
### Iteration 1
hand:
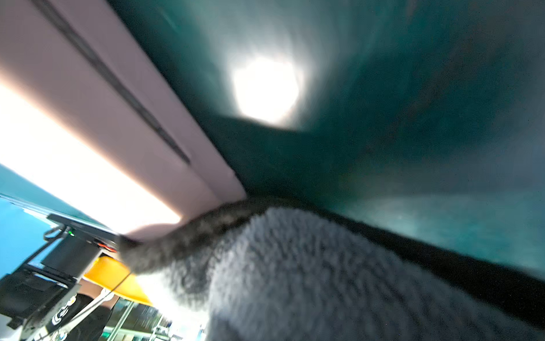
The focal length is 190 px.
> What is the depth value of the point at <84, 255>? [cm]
Looks like 36.8 cm.
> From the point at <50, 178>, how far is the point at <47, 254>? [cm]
About 44.2 cm apart.
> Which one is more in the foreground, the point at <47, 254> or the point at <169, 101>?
The point at <169, 101> is the nearer one.

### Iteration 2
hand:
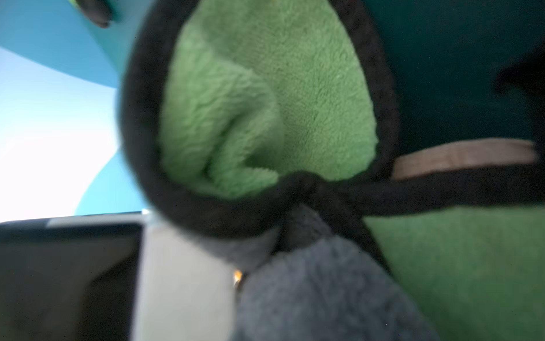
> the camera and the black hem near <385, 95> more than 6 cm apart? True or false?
True.

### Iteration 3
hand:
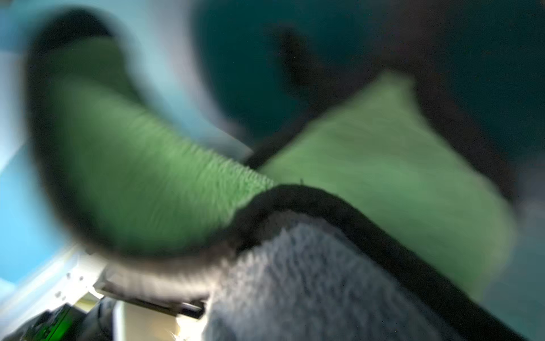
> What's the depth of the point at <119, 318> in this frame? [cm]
It's 14.3 cm away.
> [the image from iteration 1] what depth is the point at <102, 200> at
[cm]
6.4 cm, roughly.
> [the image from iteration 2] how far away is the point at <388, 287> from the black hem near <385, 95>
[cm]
That's roughly 6.4 cm.
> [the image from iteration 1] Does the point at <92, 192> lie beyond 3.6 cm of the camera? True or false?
True.
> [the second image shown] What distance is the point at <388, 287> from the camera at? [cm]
I'd say 6.2 cm.
